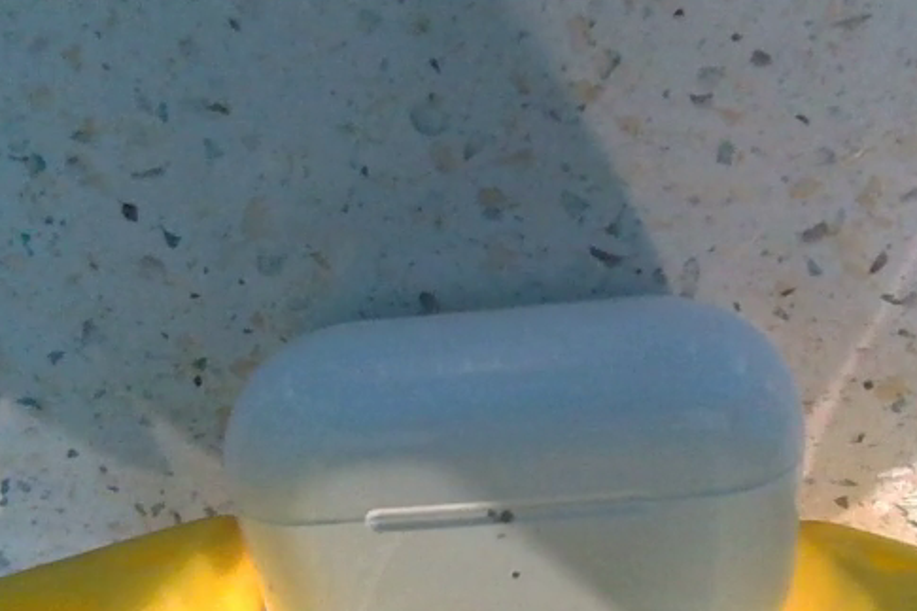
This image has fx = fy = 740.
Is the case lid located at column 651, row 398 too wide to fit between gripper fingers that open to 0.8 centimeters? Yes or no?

yes

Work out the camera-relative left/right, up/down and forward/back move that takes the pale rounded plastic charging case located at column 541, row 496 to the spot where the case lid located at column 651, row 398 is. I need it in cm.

1.0 centimeters to the right, then 0.9 centimeters up, then 0.0 centimeters forward

